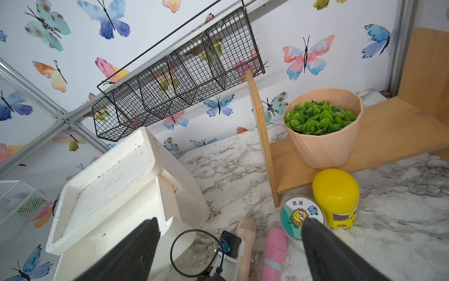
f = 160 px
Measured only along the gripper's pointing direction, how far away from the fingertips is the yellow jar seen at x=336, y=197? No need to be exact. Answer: 14 cm forward.
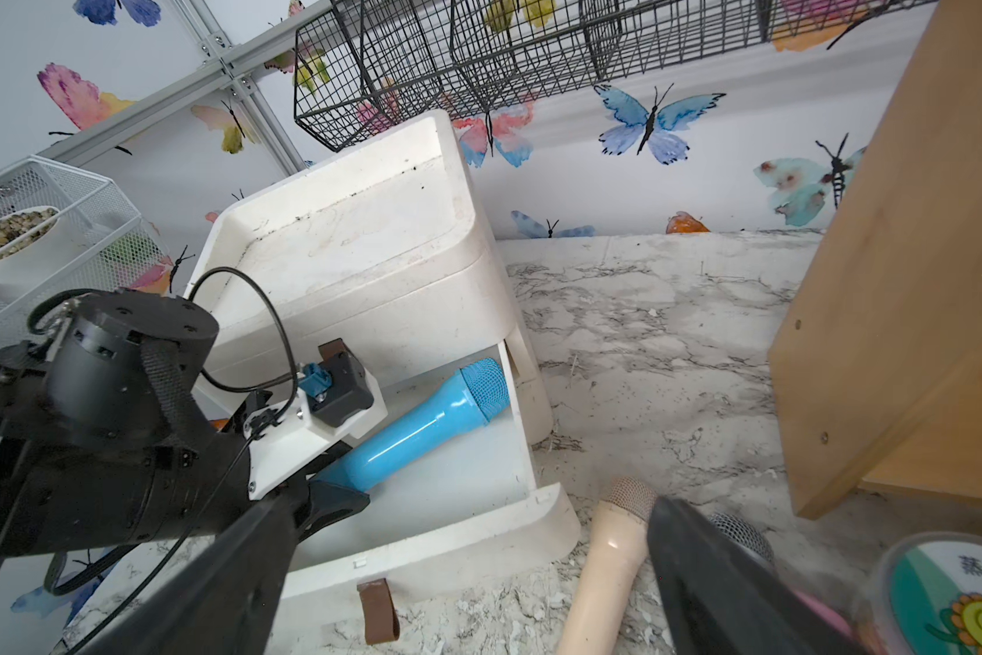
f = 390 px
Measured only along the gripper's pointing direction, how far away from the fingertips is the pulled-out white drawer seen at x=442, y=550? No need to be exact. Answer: 9 cm forward.
